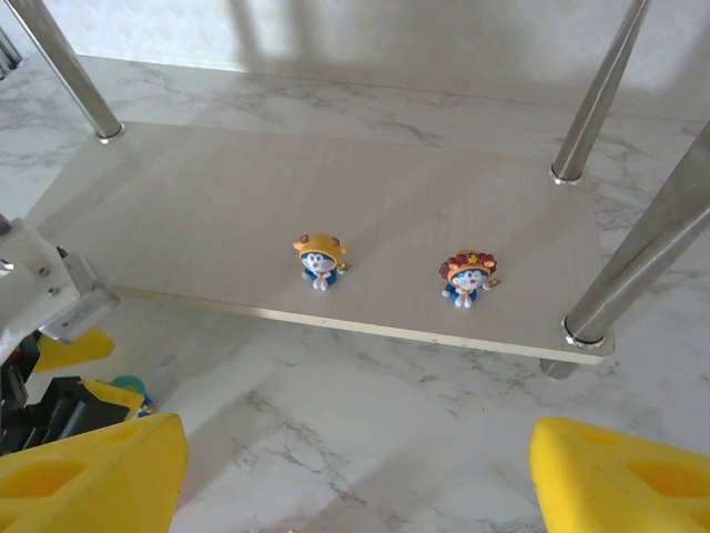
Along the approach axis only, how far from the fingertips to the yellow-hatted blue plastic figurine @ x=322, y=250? Roughly 21.6 centimeters.
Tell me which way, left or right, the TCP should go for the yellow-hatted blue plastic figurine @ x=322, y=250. Pretty sure it's left.
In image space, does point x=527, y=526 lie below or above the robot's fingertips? In the photo, point x=527, y=526 is below the robot's fingertips.
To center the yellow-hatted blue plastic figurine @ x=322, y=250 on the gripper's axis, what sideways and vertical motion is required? Go 2.6 centimeters left and 4.4 centimeters down.
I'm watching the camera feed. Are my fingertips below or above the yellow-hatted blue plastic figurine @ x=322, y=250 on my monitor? In the photo, the fingertips are below the yellow-hatted blue plastic figurine @ x=322, y=250.
